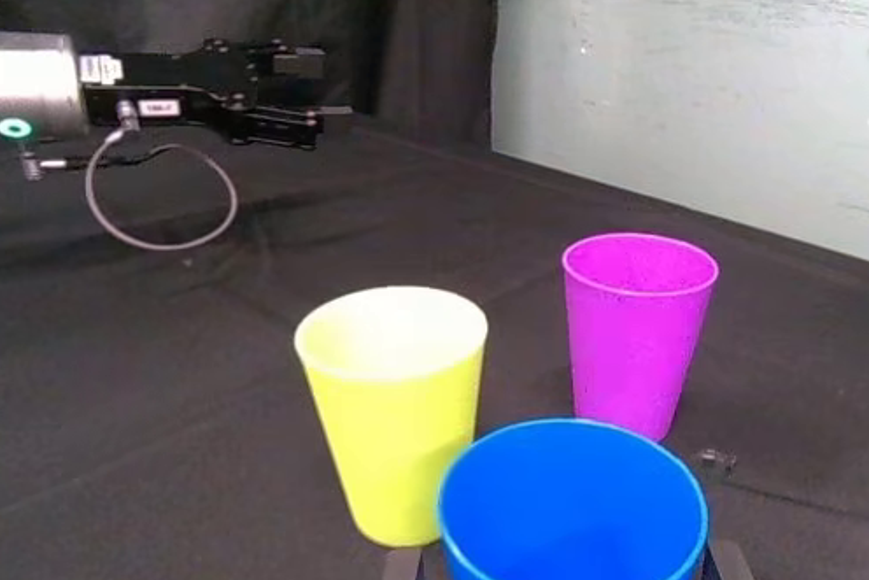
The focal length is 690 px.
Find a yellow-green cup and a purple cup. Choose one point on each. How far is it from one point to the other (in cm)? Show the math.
Yellow-green cup: at (391, 354), depth: about 26.6 cm
Purple cup: at (628, 370), depth: about 28.1 cm
Difference across the image: about 9.3 cm
Depth difference = 28.1 - 26.6 = 1.5 cm
Distance = sqrt(difference across the image^2 + depth difference^2) = sqrt(9.3^2 + 1.5^2) = 9.4 cm
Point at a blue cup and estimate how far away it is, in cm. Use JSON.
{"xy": [573, 521], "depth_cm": 20.5}
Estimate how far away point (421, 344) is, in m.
0.265
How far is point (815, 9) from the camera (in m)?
0.701
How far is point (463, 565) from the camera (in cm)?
15.6
